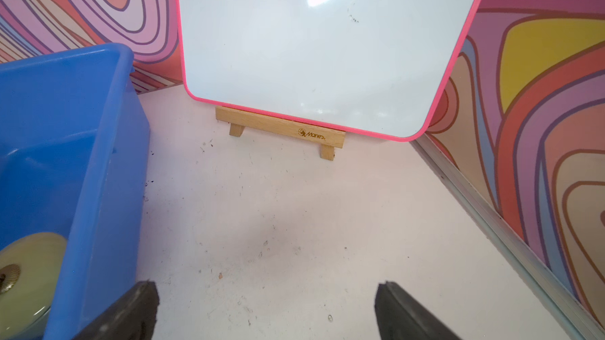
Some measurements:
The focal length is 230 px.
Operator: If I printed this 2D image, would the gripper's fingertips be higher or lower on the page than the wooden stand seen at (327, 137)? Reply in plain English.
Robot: The gripper's fingertips are lower in the 2D image.
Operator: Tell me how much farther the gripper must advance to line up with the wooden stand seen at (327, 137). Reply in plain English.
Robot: The along-axis distance from the fingertips to the wooden stand seen at (327, 137) works out to 227 millimeters.
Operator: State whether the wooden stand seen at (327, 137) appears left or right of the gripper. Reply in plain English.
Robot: With the gripper as reference, the wooden stand seen at (327, 137) sits to the right.
